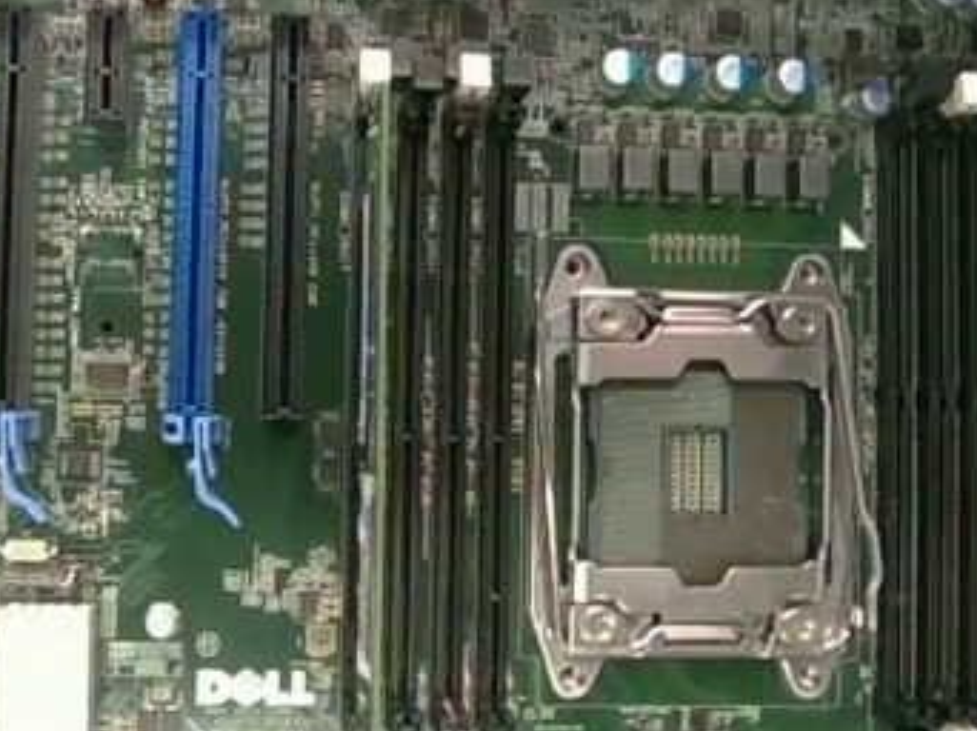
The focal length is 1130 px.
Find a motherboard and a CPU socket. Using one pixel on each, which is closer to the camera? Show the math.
Motherboard: pixel (381, 295), depth ≈ 23.1 cm
CPU socket: pixel (701, 503), depth ≈ 25.9 cm
Depths: 23.1 < 25.9
Closer to the camera: motherboard
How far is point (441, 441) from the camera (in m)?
0.257
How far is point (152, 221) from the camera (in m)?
0.258
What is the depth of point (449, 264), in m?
0.259
